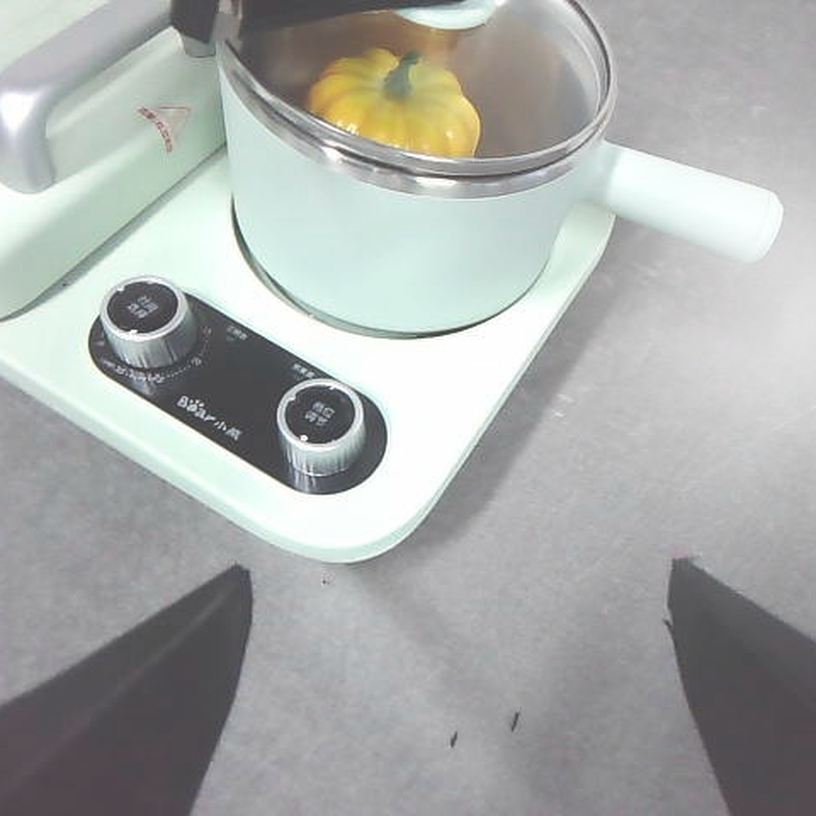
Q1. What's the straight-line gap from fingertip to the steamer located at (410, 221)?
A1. around 0.180 m

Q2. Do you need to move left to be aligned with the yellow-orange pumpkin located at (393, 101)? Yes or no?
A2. yes

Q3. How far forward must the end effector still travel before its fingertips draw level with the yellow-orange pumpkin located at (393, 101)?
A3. around 0.260 m

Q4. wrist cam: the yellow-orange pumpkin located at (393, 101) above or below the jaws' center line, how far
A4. up 0.075 m

